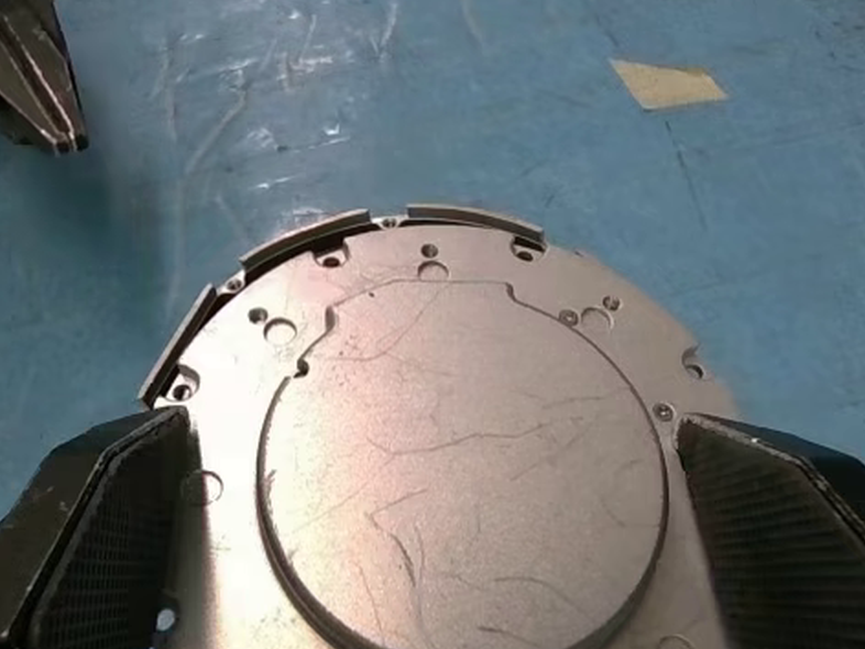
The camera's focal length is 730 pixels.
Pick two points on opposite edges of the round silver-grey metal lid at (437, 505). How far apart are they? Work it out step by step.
Actual size ~ 6.6 cm
Edge pixels: (183, 518), (684, 493)
Size in pixels = sqrt((684 - 183)**2 + (518 - 493)**2) = 502 px
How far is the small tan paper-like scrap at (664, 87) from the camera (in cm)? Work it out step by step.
Actual size ~ 2.8 cm
Edge pixels: (625, 83), (725, 94)
Size in pixels = sqrt((725 - 625)**2 + (94 - 83)**2) = 101 px
Depth = focal length * actual size / size in pixels = 730 * 2.8 / 101 = 20.2 cm
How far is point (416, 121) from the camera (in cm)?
22.0
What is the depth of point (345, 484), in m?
0.09
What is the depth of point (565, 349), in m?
0.10
